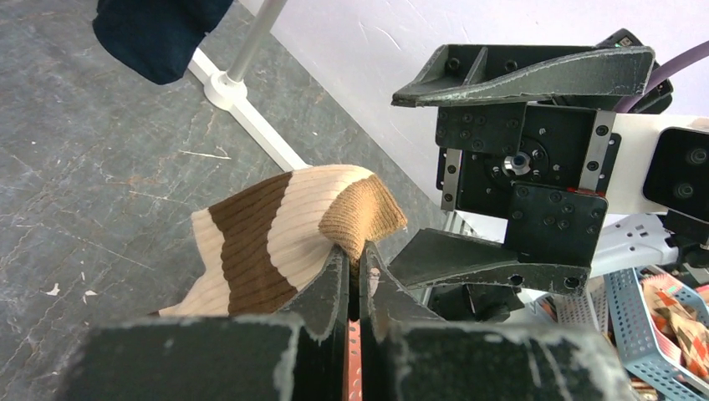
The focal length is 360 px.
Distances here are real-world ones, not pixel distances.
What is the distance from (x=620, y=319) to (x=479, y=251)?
2.402ft

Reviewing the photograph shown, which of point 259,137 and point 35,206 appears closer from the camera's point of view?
point 35,206

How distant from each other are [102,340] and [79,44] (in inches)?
22.21

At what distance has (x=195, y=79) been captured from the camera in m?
0.540

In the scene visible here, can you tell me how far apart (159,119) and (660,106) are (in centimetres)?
51.6

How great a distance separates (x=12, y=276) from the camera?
0.951 ft

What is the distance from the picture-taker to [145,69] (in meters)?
0.307

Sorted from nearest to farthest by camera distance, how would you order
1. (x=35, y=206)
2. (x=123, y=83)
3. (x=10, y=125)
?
(x=35, y=206)
(x=10, y=125)
(x=123, y=83)

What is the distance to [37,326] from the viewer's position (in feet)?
0.930

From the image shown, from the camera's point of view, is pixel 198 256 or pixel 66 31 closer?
pixel 198 256

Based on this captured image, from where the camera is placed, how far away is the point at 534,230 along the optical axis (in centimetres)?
21.7

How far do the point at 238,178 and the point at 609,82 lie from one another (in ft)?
1.425

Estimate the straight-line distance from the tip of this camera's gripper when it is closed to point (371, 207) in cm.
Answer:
1.7

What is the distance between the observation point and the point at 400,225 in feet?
0.508

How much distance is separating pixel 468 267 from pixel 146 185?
36.8 cm

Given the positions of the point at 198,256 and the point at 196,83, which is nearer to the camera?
the point at 198,256

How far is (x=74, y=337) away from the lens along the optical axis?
29.5 centimetres

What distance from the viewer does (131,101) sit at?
45.0 centimetres

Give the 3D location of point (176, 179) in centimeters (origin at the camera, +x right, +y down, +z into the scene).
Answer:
(-22.0, -2.7, 43.2)

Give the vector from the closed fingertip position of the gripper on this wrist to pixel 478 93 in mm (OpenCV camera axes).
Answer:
(53, -65, 5)

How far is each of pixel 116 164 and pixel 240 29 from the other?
417 millimetres

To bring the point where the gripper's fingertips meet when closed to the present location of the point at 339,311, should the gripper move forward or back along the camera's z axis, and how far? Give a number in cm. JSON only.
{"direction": "back", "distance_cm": 7.0}

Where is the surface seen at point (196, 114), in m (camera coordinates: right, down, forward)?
(-0.231, -0.124, 0.508)

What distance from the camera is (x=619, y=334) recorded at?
717 mm

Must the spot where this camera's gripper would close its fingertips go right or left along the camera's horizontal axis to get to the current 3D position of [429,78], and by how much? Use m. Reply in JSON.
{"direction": "right", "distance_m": 0.036}

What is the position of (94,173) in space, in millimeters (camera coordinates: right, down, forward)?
(-278, -30, 374)

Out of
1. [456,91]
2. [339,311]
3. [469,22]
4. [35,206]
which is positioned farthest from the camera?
[469,22]
